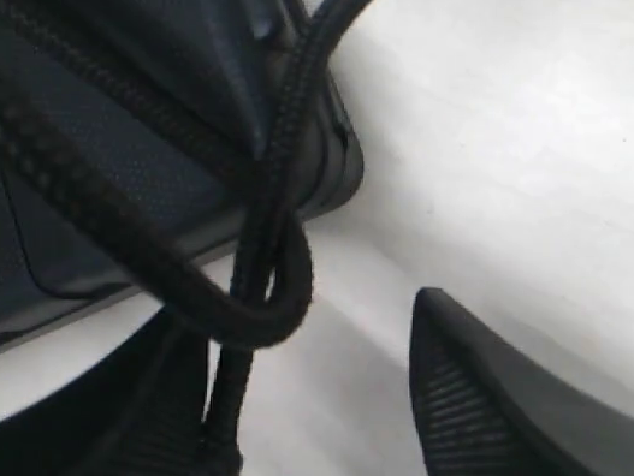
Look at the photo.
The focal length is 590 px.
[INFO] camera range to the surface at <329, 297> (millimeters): 176
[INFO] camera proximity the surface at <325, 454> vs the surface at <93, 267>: surface at <93, 267>
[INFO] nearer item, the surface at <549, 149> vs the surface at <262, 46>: surface at <262, 46>
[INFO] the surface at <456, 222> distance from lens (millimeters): 163
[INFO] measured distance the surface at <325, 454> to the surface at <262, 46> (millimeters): 116
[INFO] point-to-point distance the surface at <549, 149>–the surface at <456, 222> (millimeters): 30
